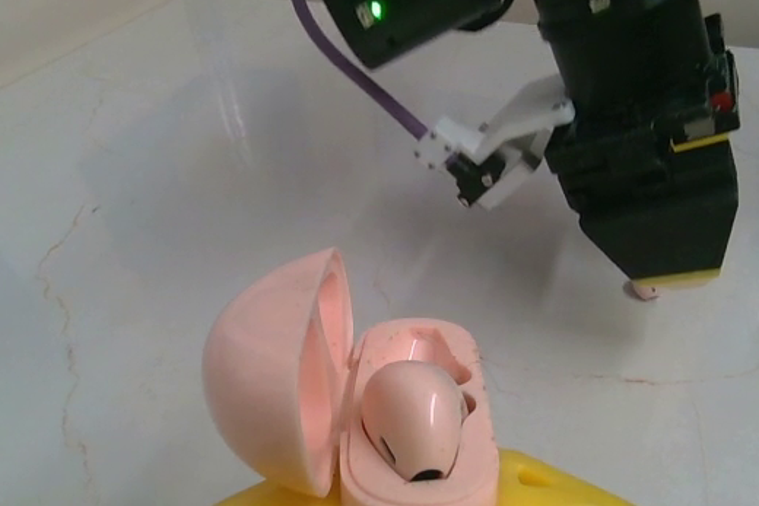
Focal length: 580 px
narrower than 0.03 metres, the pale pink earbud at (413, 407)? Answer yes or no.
Yes.
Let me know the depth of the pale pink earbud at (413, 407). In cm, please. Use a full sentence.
The pale pink earbud at (413, 407) lies at roughly 7.1 centimetres from the camera.
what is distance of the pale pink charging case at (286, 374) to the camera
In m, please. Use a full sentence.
Seen from the camera, the pale pink charging case at (286, 374) lies at a depth of 0.067 metres.
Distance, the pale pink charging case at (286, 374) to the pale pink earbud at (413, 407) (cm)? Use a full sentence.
The vector from the pale pink charging case at (286, 374) to the pale pink earbud at (413, 407) has a length of 1.6 centimetres.
